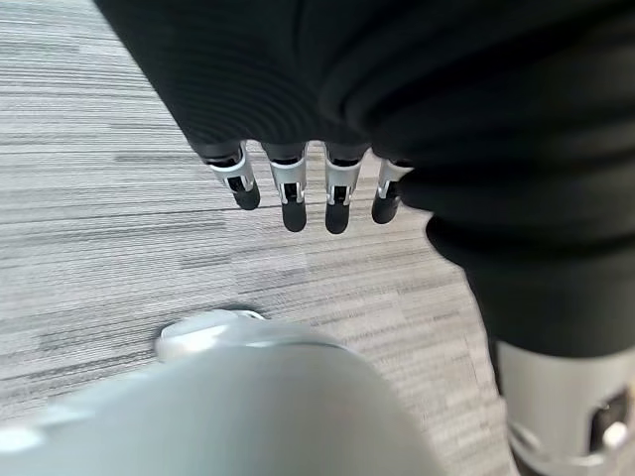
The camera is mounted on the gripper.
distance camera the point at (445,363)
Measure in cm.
The depth is 67.0 centimetres.
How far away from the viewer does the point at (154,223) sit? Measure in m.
0.558 metres.
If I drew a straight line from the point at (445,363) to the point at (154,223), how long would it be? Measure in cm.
About 64.5 centimetres apart.
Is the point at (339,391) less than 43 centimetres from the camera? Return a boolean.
true
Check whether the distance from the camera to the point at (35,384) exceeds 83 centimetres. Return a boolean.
false
